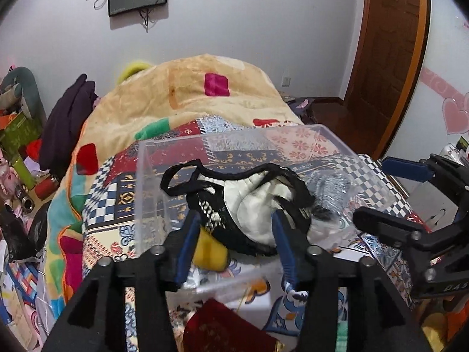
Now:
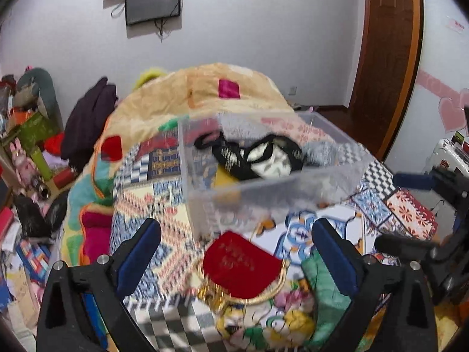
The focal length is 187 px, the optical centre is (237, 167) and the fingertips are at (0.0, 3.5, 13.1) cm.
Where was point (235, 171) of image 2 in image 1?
[219, 234]
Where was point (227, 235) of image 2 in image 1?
[210, 305]
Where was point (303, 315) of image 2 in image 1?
out of view
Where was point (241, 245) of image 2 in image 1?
[226, 324]
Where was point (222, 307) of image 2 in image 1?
out of view
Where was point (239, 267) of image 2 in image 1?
out of view
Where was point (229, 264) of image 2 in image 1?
out of view
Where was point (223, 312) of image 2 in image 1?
out of view
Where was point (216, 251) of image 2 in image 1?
[197, 333]
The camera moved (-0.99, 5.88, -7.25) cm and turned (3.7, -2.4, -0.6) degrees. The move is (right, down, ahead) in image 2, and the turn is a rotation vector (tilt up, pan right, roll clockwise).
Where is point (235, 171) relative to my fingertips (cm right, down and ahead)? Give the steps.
Same point in image 1: (219, 234)
Lens distortion: small
With the camera's turn undone = (219, 234) rotated by (-3.7, 2.4, 0.6) degrees = (226, 248)
Parallax in y = 248 - 171 = 77 px
Pixels from centre = 248 - 167 = 81 px
Depth = (focal length * move down - pixels from centre * move ahead) / parallax = (187 * 5.88 - 81 * (-7.25)) / 77 = (1099.56 - (-587.25)) / 77 = 1686.81 / 77 = 21.9 cm
Right of the camera = (x - centre x) * depth / focal length = (235 - 237) * 21.9 / 187 = -0.2 cm
Down from the camera = (y - centre y) * depth / focal length = (171 - 167) * 21.9 / 187 = 0.5 cm
Offset = (right, down, depth) - fingertips = (-0.2, 0.5, 21.9) - (0.0, 3.5, 13.1) = (-0.2, -3.0, 8.8) cm
If I closed now, would that point be between the fingertips? no
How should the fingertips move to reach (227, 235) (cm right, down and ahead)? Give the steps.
Same point in image 1: (210, 305)
Lens distortion: too large to triangulate
Estimated depth ≈ 19.4 cm
Right of the camera ≈ -1.0 cm
Down from the camera ≈ 7.3 cm
Offset = (right, down, depth) - fingertips = (-1.0, 7.3, 19.4) - (0.0, 3.5, 13.1) = (-1.0, 3.8, 6.3) cm
If I closed now, would that point be between the fingertips? no
